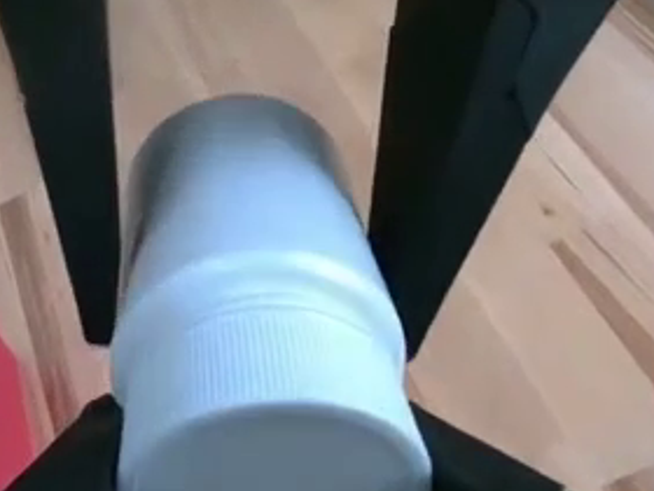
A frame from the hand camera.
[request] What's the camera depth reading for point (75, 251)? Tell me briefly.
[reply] 9.9 centimetres, roughly.
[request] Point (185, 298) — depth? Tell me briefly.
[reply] Looks like 8.8 centimetres.
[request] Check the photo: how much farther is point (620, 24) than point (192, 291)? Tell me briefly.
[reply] by 37.9 centimetres
